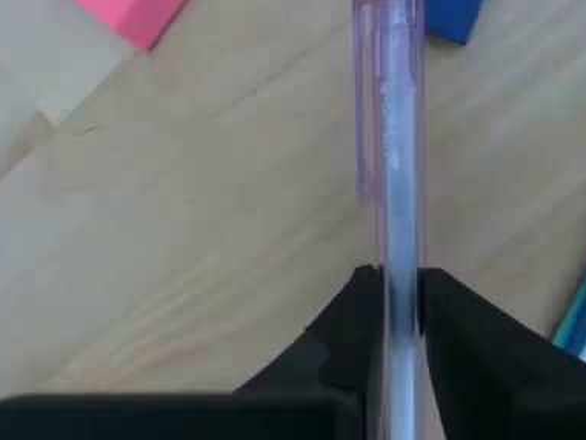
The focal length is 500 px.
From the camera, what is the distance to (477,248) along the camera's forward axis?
0.12 m

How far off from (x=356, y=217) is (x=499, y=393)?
0.220 feet

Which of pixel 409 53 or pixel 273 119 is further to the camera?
pixel 273 119

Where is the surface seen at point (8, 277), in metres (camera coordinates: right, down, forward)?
(-0.074, 0.015, 0.142)

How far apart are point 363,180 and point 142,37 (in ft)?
0.20

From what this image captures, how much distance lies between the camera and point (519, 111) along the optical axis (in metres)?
0.11

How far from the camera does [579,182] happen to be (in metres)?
0.11

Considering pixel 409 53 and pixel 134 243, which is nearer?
pixel 409 53

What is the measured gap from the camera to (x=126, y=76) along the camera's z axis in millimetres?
125

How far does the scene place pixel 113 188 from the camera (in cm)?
13.2

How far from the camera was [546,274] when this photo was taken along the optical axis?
4.60 inches

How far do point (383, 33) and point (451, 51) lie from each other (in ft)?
0.09

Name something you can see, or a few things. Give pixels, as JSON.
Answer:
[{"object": "slim clear-plastic pen", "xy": [391, 156]}]

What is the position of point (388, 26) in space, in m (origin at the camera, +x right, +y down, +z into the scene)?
(0.018, -0.037, 0.093)

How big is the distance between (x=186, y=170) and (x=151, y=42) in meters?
0.03

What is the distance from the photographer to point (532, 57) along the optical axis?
108mm

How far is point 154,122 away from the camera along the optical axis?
126 millimetres
